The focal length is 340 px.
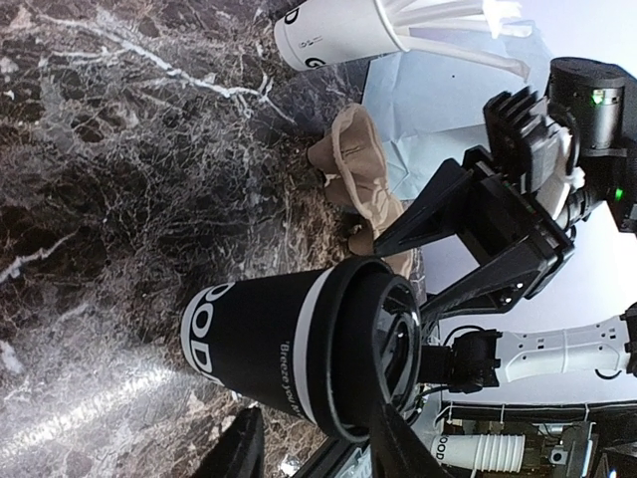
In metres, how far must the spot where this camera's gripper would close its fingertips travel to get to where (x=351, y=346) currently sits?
0.035

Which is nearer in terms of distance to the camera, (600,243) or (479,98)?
(479,98)

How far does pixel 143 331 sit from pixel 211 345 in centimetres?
4.3

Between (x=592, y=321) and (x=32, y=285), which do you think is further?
(x=592, y=321)

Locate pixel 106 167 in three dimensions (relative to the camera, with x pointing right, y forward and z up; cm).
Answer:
(-10.8, 15.6, 3.8)

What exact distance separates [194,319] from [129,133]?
11.0 centimetres

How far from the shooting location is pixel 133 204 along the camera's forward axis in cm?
17.0

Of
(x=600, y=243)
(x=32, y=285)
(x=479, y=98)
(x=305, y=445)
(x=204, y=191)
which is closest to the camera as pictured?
(x=32, y=285)

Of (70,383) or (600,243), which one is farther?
(600,243)

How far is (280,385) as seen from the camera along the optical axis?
130 millimetres

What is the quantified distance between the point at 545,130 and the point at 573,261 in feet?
1.937

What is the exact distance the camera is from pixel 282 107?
0.948ft

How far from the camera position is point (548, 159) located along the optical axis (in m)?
0.133

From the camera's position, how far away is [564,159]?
0.135 m

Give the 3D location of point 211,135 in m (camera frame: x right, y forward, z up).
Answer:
(-0.067, 0.220, 0.071)

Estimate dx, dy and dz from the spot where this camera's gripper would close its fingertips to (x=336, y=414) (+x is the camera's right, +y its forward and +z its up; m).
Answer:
(0.008, 0.027, -0.013)

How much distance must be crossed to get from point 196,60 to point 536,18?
662 mm

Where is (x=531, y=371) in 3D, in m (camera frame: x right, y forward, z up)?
(0.295, 0.365, -0.175)

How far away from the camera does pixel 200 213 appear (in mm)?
209

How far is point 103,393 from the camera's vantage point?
0.142 meters

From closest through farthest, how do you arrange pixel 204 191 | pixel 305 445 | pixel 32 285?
pixel 32 285 < pixel 204 191 < pixel 305 445

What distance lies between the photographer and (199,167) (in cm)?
21.1

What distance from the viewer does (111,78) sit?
0.513ft

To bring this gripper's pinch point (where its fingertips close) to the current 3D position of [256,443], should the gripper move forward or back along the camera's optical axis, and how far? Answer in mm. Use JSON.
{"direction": "back", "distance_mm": 19}

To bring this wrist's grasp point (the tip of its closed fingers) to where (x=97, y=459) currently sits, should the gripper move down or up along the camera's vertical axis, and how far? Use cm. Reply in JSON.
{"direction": "down", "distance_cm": 6.1}

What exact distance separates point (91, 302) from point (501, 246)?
0.802ft

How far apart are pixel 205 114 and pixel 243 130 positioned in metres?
0.037
